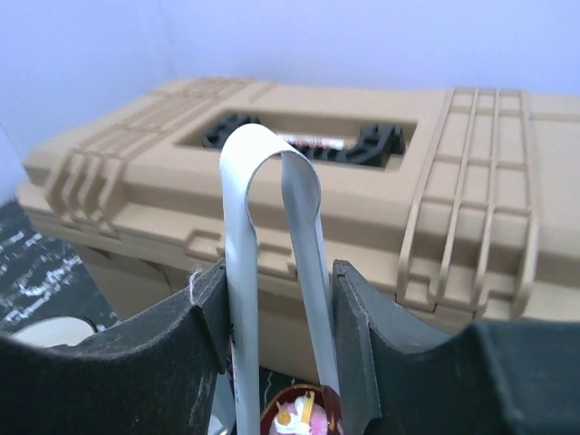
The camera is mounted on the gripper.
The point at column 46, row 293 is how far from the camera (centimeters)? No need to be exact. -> Approximately 50 cm.
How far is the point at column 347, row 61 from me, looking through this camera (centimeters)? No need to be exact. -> Approximately 44 cm.
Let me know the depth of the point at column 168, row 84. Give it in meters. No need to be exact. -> Approximately 0.43 m.
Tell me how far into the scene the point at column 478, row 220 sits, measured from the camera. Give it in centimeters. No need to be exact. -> Approximately 19 cm.
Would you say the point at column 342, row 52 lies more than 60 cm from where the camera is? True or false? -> False.
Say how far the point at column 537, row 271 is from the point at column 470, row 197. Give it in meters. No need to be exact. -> Approximately 0.05 m.
